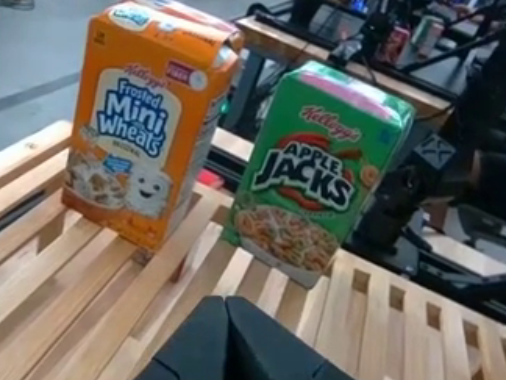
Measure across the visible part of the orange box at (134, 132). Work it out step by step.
Physical size ≈ 12.8 cm
Edges: (104, 224), (173, 16)
Size in the image = sqrt((173 - 104)^2 + (224 - 16)^2) = 219 px
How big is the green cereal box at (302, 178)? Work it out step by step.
Physical size ≈ 12.4 cm
Edges: (259, 256), (358, 81)
Size in the image = sqrt((358 - 259)^2 + (256 - 81)^2) = 201 px
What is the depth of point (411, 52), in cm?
178.5
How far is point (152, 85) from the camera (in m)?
0.265
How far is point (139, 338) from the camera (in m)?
0.261
